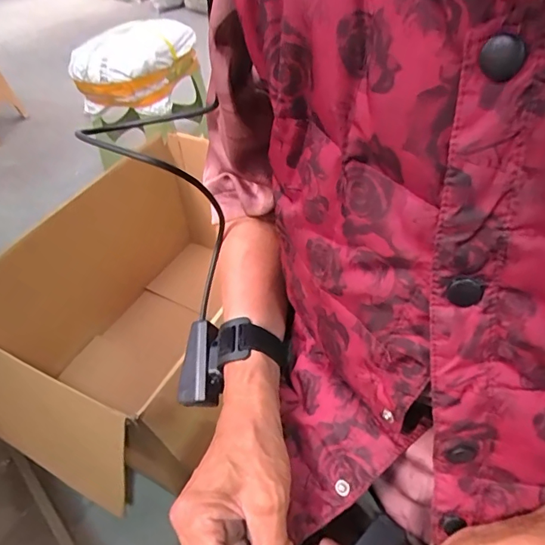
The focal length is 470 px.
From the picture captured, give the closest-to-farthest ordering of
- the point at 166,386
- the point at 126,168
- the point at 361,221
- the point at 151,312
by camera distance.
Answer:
the point at 361,221 < the point at 166,386 < the point at 126,168 < the point at 151,312

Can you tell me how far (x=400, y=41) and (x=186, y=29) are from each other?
1.520 meters

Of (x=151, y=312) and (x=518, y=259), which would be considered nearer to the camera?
(x=518, y=259)

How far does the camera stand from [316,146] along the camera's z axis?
0.805 feet

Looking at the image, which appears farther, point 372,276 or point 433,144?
point 372,276

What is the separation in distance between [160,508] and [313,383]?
0.770 m

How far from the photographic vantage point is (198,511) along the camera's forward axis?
283mm

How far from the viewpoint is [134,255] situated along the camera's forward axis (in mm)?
1257

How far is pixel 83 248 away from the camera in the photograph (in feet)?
3.624

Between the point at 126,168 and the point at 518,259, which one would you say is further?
the point at 126,168

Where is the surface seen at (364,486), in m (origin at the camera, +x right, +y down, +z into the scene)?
(0.061, 0.143, 0.313)

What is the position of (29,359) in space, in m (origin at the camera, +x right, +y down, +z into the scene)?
(-0.556, 0.200, 1.071)

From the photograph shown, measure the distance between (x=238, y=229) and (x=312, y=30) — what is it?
0.743ft

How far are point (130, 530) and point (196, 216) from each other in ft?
2.783

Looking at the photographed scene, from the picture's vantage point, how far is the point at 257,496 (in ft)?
0.952

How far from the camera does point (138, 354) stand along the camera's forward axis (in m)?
1.341

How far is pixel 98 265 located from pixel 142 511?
573 millimetres

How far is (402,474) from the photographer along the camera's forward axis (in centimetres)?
33.0

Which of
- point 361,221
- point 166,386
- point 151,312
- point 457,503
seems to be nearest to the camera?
point 361,221

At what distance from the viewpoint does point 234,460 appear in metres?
0.302

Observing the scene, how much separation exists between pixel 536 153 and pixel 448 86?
0.135 ft

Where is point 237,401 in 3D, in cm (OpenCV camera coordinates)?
(-2.5, 9.1, 33.2)

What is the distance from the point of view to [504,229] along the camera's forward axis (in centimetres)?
18.7
